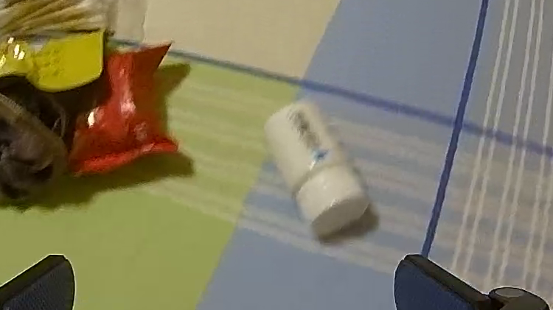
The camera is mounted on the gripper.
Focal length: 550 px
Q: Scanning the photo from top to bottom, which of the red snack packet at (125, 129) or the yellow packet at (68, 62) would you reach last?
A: the red snack packet
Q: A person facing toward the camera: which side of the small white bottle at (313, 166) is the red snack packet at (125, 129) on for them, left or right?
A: right
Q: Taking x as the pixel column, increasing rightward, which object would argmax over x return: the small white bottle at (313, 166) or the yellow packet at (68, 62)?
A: the small white bottle
